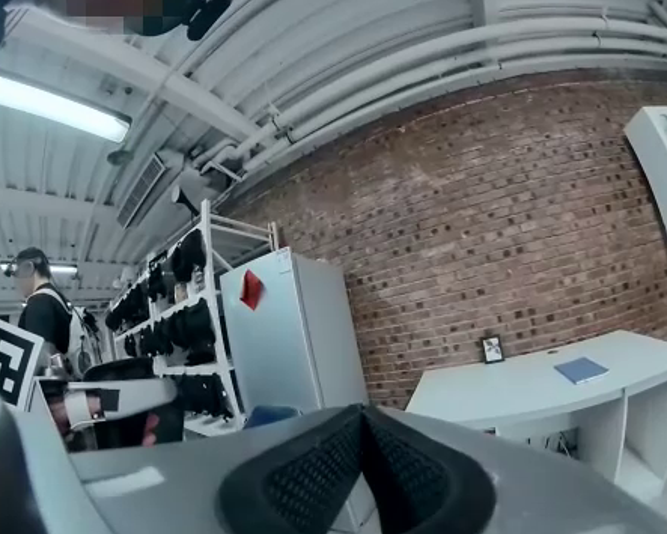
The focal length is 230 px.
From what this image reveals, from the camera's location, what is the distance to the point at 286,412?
2.835ft

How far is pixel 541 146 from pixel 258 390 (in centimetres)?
207.8

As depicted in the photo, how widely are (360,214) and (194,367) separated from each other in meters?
1.41

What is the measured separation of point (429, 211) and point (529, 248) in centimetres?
60.6

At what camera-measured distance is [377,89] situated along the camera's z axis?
1.26 metres

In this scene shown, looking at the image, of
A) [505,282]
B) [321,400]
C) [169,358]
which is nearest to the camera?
[321,400]

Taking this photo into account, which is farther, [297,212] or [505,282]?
[297,212]

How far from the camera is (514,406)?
513 mm

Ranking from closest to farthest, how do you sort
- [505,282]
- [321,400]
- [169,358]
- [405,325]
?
[321,400] < [505,282] < [405,325] < [169,358]

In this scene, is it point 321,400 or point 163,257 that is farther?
point 163,257

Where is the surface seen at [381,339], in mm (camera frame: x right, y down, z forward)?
(292, 443, 1326)

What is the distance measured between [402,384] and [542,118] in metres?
1.93

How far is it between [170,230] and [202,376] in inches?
82.68

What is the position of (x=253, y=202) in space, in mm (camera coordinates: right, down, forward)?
(-719, -587, 2025)

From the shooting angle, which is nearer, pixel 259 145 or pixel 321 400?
pixel 321 400

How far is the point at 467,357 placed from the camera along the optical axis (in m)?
1.07

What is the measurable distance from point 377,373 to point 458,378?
53.8 centimetres

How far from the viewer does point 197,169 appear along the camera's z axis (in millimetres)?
1779

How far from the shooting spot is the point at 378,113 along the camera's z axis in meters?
1.50

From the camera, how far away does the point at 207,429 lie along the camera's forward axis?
1162mm

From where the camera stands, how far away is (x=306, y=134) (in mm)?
1534

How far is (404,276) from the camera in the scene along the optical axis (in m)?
1.31

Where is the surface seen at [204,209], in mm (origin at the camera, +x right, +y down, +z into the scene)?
(-761, -346, 1275)
